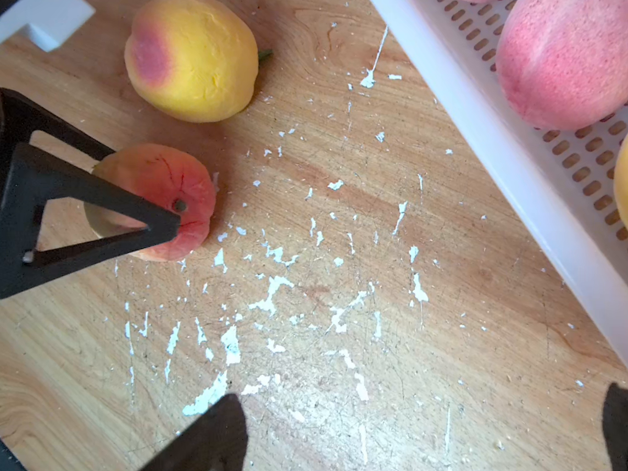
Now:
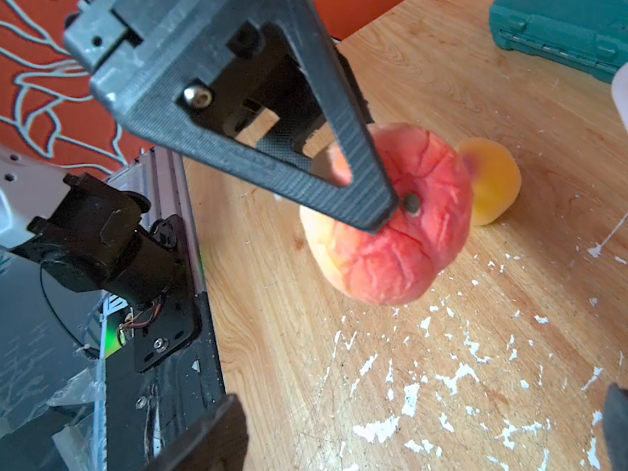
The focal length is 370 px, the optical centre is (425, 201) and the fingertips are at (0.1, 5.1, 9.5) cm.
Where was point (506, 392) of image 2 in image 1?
[324, 280]
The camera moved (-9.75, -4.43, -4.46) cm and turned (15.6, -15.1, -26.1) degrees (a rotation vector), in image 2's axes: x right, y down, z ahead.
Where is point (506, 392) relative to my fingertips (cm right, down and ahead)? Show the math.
In image 1: (324, 280)
Lens distortion: small
Without the rotation = (324, 280) rotated by (-15.6, 15.1, 26.1) degrees = (369, 350)
Disparity in x = 369 − 506 = -137 px
Pixels from centre = 369 − 425 = -56 px
Depth = (focal length × move right − pixels from centre × move ahead) / disparity = (370 × (-9.75) − (-56) × (-4.46)) / (-137) = (-3607.5 − 249.76) / (-137) = -3857.26 / (-137) = 28.2 cm
Right of the camera ≈ 6.2 cm
Down from the camera ≈ 13.6 cm
Offset = (right, down, depth) − fingertips = (6.2, 13.6, 28.2) − (0.1, 5.1, 9.5) = (6.1, 8.5, 18.7) cm
Would closing now pinch that exact spot? no
